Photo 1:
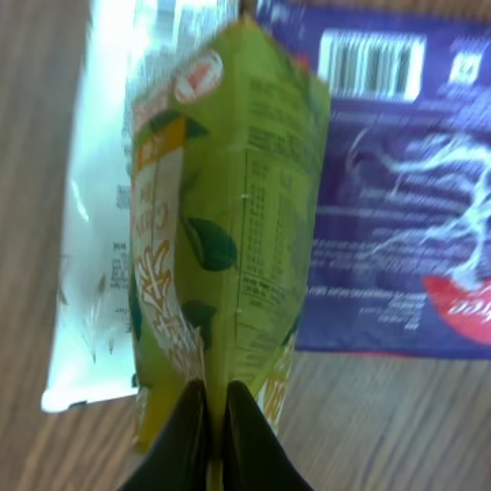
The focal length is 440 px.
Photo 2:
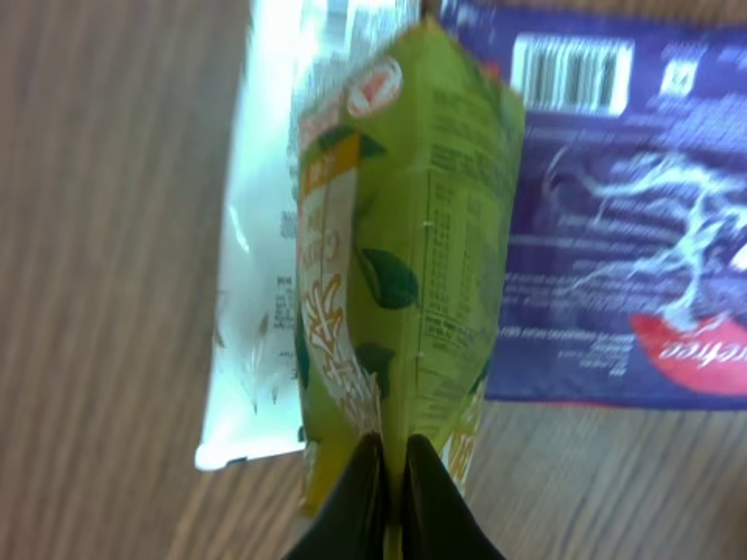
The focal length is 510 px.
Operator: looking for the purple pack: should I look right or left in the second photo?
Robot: right
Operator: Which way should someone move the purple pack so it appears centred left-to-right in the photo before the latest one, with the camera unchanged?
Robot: left
